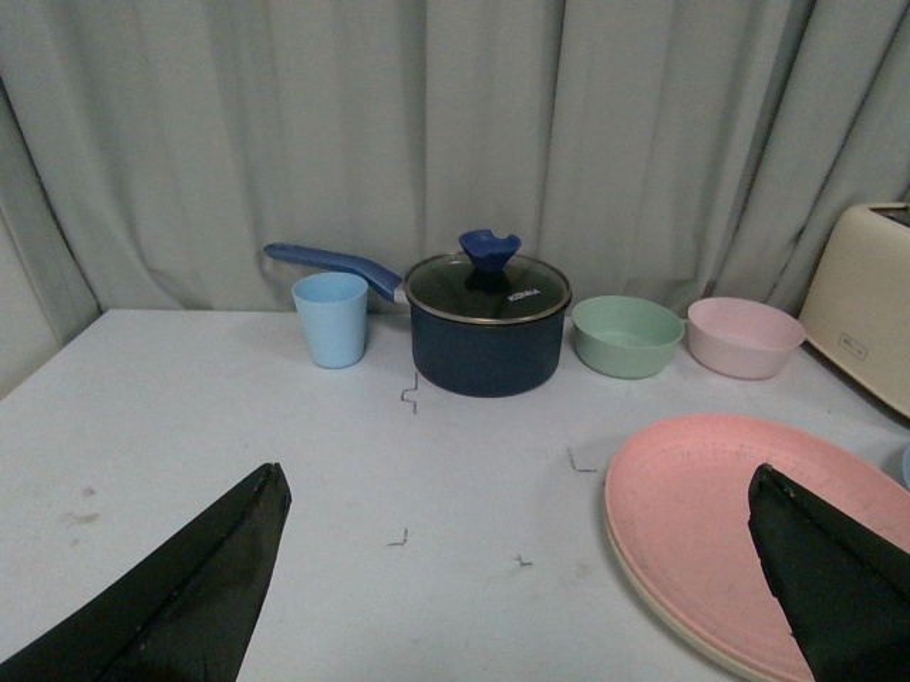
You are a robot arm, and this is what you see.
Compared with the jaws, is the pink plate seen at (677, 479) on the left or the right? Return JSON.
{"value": "right"}
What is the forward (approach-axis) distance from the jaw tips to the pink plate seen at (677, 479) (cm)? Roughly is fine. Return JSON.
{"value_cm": 26}
